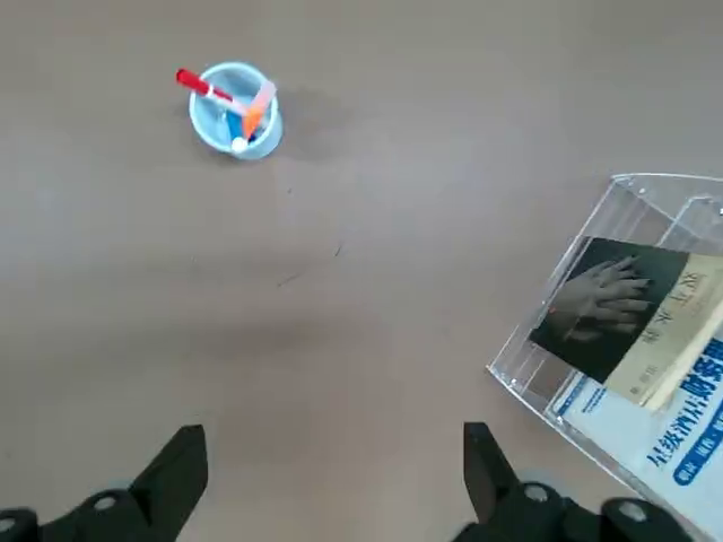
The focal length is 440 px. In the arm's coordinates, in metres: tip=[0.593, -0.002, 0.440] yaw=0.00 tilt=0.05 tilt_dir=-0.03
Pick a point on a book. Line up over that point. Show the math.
Book: at (634, 315)
Going straight down, the gripper lands at: (341, 276)
Offset right in the picture ≈ 0.314 m
Offset up in the picture ≈ -0.030 m
Picture right, in the arm's axes = (cos(yaw), sin(yaw)) = (cos(0.00), sin(0.00)) = (1.000, 0.000)
Picture up, in the arm's axes = (-sin(yaw), cos(yaw)) = (0.000, 1.000)
Move = offset right × picture right + offset up × picture up = 0.314 × (1.000, 0.000) + (-0.030) × (0.000, 1.000) = (0.314, -0.030) m
Target = tip + move = (0.593, -0.002) + (0.314, -0.030) = (0.907, -0.032) m
Length of the move = √(0.314² + (-0.030)²) = 0.315 m
Lined up before the move (within 0.02 m)? 0.315 ≥ 0.02, so no
